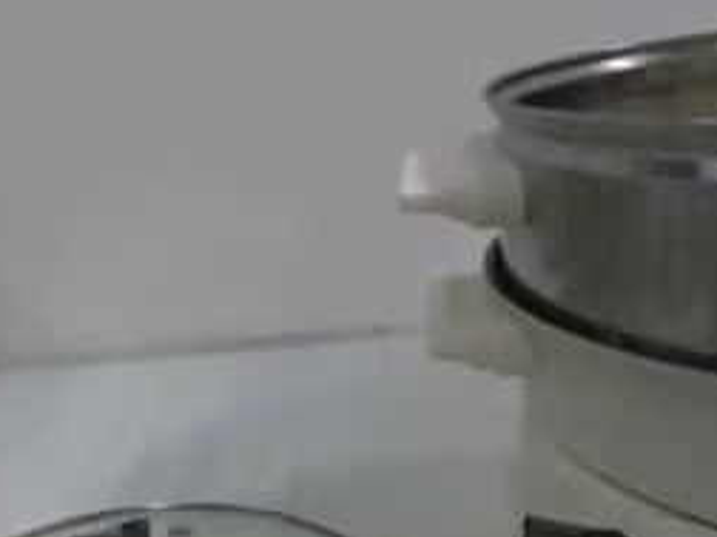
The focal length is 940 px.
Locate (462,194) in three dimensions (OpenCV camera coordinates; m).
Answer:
(0.038, -0.027, 0.351)

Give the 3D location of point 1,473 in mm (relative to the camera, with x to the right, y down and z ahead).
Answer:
(-228, 131, 576)

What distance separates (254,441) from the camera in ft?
1.940

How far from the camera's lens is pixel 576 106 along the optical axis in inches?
17.93

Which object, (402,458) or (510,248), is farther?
(402,458)

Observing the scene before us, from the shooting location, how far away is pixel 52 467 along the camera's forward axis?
1.898 feet

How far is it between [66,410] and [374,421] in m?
0.228

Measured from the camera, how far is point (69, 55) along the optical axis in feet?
2.252

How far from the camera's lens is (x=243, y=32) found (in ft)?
2.237

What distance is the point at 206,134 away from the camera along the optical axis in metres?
0.703

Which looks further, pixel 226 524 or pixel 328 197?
pixel 328 197

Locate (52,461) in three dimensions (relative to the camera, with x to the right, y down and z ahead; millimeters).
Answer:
(-197, 124, 583)

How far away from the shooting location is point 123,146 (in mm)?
705

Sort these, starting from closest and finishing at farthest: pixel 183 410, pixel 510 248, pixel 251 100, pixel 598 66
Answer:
pixel 510 248 < pixel 598 66 < pixel 183 410 < pixel 251 100

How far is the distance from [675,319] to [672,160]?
5.0 cm

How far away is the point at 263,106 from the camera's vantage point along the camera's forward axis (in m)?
0.696

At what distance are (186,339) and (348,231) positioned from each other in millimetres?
159

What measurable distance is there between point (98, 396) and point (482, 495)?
313 millimetres

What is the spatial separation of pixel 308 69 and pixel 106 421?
0.955 ft

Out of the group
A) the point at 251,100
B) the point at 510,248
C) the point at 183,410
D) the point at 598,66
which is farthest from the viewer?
the point at 251,100

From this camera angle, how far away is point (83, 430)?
626 mm

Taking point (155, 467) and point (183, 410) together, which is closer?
point (155, 467)

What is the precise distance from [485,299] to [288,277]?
0.364 m
